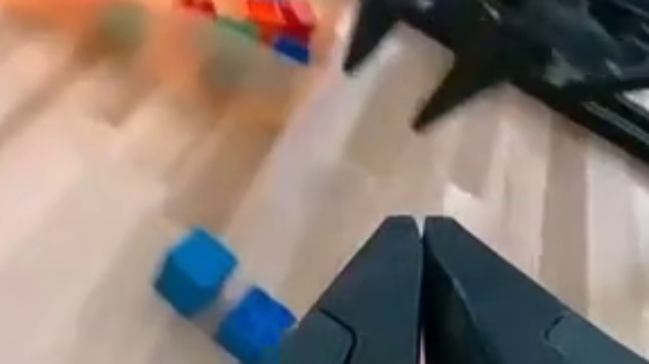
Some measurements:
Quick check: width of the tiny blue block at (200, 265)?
0.041 meters

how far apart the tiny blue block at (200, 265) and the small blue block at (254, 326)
0.043 meters

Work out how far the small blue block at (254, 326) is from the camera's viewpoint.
0.385 meters

